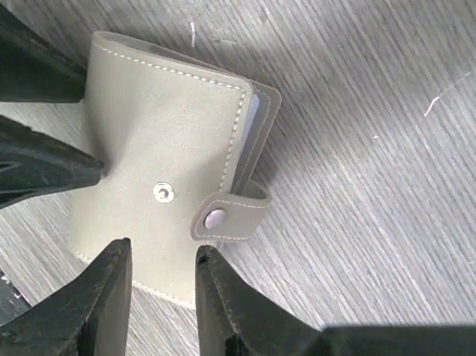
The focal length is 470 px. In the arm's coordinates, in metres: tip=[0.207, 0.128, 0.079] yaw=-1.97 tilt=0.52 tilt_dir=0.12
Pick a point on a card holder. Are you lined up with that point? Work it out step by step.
Card holder: pixel (178, 114)
Where the gripper would land: (192, 199)
Gap right in the image ≈ -0.006 m
Gap up in the image ≈ 0.034 m
Image right, in the arm's axes = (cos(yaw), sin(yaw)) = (cos(-1.97), sin(-1.97)) = (-0.389, -0.921)
Image up, in the arm's axes = (-sin(yaw), cos(yaw)) = (0.921, -0.389)
Move = gap right × image right + gap up × image up = -0.006 × (-0.389, -0.921) + 0.034 × (0.921, -0.389) = (0.034, -0.008) m
Goal = tip + move = (0.207, 0.128) + (0.034, -0.008) = (0.241, 0.120) m
Length of the move = √(0.034² + (-0.008)²) = 0.035 m
Lined up (within 0.02 m)? 0.035 ≥ 0.02, so no
